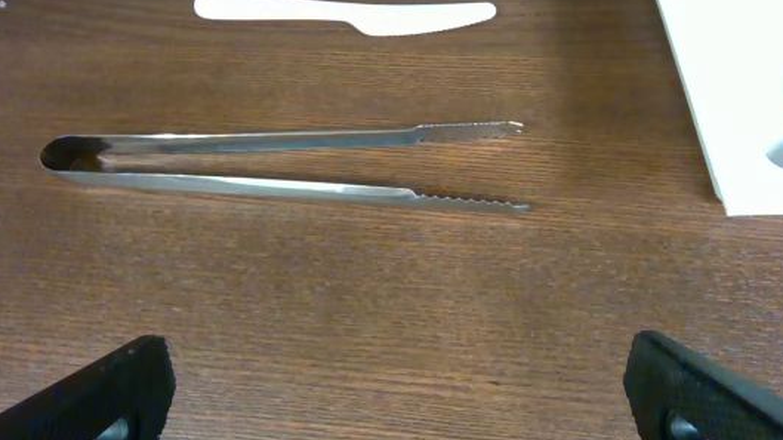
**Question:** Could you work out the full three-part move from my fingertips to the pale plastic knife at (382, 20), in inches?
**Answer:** 0.4 left, 1.5 up, 8.3 forward

